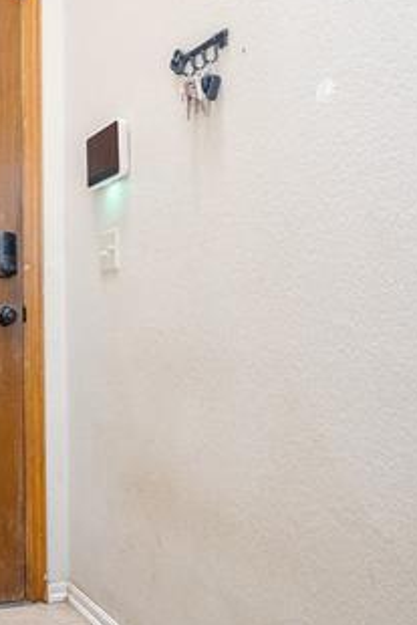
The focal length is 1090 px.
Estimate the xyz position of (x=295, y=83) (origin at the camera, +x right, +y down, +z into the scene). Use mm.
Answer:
(150, -392, 1845)

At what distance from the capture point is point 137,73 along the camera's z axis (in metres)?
2.64

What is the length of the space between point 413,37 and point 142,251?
1241mm

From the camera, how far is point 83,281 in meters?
3.11

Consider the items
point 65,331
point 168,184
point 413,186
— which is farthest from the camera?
point 65,331

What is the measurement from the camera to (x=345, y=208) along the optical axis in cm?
170

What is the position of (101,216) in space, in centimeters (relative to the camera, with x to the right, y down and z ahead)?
(-29, -26, 294)

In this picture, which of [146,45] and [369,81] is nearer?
[369,81]

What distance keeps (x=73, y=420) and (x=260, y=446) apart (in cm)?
132

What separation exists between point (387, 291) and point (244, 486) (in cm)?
63

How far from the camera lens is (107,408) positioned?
9.59 feet

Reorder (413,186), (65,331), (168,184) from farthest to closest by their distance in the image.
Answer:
(65,331) → (168,184) → (413,186)

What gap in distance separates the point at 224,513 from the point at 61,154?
149cm

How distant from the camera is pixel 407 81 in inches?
59.8

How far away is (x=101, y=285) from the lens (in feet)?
9.68

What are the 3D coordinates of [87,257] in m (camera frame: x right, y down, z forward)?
(-0.34, -0.16, 3.07)

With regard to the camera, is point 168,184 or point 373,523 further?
point 168,184

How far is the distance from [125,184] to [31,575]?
1226 millimetres

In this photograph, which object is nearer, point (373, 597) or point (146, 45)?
point (373, 597)

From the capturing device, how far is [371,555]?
5.48 feet

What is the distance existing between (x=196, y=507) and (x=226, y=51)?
3.07 feet

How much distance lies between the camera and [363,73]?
163 cm

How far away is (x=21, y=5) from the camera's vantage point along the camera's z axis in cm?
325
